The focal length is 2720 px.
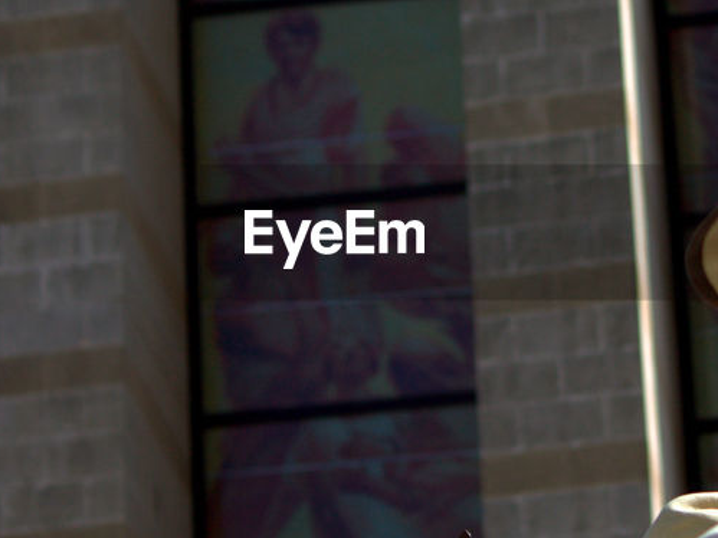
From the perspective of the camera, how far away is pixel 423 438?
14.7 metres

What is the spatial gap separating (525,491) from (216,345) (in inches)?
97.7

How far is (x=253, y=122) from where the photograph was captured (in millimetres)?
15295

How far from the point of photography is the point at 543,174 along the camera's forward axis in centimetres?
1386

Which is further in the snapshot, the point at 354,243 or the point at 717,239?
the point at 354,243

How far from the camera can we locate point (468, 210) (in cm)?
1463

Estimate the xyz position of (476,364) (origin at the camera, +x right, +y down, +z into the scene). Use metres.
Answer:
(0.59, 0.48, 13.65)

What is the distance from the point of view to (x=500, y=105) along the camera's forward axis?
549 inches

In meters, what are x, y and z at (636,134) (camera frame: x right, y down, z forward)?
(1.43, -0.69, 13.98)

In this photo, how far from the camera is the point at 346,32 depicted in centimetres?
1529

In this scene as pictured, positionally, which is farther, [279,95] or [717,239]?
[279,95]

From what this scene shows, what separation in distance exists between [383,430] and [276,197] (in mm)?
1505

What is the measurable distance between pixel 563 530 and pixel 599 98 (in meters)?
2.23

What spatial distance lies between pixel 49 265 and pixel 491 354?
228 centimetres

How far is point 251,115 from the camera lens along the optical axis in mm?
15319

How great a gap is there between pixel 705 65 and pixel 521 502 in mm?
3224

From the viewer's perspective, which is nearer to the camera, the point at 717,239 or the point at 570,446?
the point at 717,239

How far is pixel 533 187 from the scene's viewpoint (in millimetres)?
13830

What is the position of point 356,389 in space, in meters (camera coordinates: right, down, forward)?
(-0.02, 0.65, 14.77)

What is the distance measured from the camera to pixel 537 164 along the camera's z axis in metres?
13.9

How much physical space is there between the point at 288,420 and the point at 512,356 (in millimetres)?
1789
